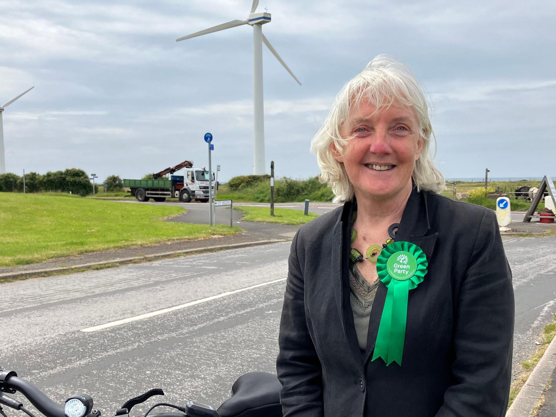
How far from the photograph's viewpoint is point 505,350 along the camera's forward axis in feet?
5.35

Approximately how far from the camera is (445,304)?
1.62 m

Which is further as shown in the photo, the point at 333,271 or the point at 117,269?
the point at 117,269

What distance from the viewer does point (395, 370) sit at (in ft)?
5.42

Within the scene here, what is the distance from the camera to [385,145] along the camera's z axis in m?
1.78

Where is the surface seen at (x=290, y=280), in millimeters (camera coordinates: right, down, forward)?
(46, 272, 2024)

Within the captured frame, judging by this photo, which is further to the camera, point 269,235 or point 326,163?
point 269,235

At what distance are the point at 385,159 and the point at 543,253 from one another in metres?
12.6

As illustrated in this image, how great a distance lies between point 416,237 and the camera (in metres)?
1.71

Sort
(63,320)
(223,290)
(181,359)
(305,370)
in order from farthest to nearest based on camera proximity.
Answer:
1. (223,290)
2. (63,320)
3. (181,359)
4. (305,370)

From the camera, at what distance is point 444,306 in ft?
5.32

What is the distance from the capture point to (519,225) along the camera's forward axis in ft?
67.6

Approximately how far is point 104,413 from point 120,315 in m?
2.90

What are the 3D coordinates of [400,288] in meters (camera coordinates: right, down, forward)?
(0.37, 0.24, 1.62)

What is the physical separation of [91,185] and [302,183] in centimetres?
2402

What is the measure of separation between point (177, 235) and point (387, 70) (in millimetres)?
14446

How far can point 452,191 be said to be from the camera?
1567 inches

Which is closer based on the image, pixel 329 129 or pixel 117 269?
pixel 329 129

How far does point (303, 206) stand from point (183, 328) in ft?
99.9

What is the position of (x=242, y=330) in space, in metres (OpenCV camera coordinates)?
(-0.40, 1.37, 6.06)

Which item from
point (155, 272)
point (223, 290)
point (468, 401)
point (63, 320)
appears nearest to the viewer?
point (468, 401)

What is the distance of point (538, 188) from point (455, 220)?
2203 centimetres

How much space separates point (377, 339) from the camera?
1.63m
